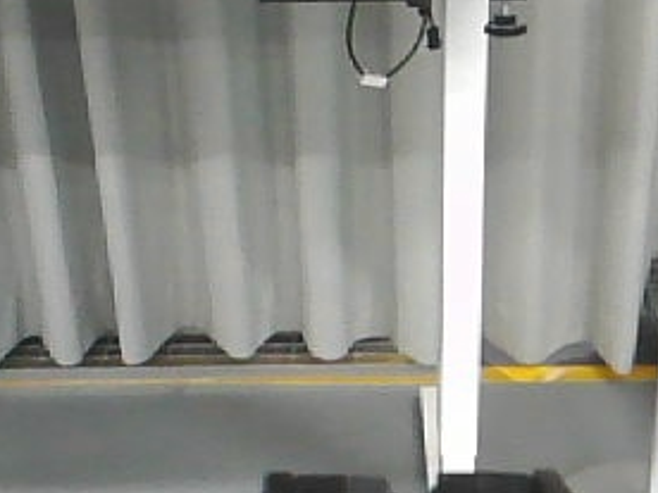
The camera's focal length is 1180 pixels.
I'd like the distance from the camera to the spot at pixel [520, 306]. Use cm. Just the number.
191.3
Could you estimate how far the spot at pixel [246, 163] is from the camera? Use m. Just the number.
1.831
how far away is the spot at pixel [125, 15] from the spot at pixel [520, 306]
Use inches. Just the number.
30.1
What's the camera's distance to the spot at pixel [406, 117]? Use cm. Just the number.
177.5
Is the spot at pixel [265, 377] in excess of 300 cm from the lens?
No.
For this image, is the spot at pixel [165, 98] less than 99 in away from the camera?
Yes.
